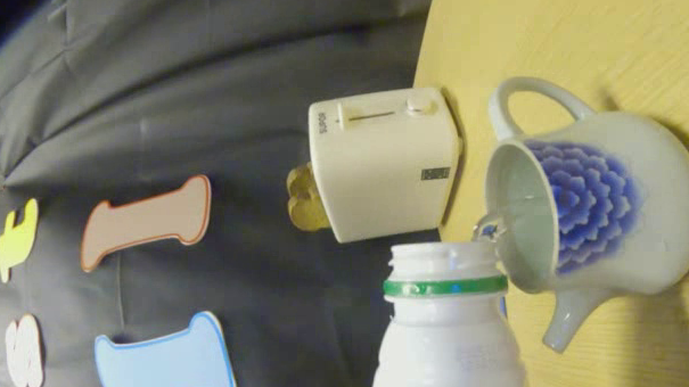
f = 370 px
(1) For this image, is the camera closer to pixel <518, 375> or not, when compared with the cream toaster @ <382, 162>? Return JSON.
Solution: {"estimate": true}
(2) Which is nearer to the camera, would you say: pixel <378, 188> or pixel <415, 268>? Return JSON.
Solution: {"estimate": "pixel <415, 268>"}
(3) I need to know if pixel <292, 157> is closer than 160 centimetres to the camera. Return JSON.
Solution: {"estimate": true}
